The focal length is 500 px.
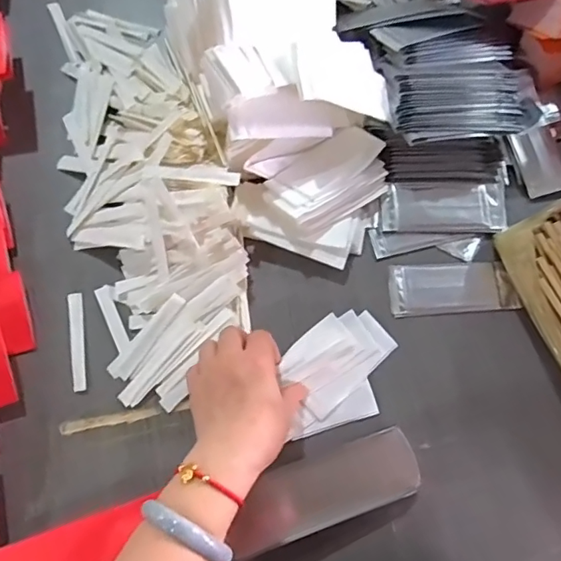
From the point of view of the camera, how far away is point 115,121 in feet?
1.689

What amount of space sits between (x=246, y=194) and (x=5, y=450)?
31.4 centimetres

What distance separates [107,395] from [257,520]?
1.331 feet

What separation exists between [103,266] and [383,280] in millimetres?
271

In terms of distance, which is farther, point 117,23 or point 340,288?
point 117,23

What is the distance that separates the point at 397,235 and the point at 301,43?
0.647ft

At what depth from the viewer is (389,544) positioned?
42.0cm

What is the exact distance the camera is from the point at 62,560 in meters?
0.368

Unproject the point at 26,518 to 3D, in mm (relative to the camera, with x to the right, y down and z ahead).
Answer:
(-213, 200, 423)

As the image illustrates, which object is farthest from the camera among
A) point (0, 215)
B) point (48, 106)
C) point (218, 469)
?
point (48, 106)

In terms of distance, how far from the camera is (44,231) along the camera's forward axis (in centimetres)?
50.3

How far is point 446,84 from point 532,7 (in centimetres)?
15.4

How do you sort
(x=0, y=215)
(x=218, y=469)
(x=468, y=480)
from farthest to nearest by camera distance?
(x=0, y=215)
(x=468, y=480)
(x=218, y=469)

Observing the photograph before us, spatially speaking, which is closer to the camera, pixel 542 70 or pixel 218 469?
pixel 218 469

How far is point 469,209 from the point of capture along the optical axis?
1.634 ft

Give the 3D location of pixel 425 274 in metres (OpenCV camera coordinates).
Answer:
(0.139, -0.006, 0.486)

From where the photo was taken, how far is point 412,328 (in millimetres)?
475

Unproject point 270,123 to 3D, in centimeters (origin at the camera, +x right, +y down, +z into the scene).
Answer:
(-0.8, -13.8, 44.3)

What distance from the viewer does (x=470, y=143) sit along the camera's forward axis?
0.483 metres

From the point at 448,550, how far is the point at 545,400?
159 mm

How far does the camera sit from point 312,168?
482mm

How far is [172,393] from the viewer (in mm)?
452
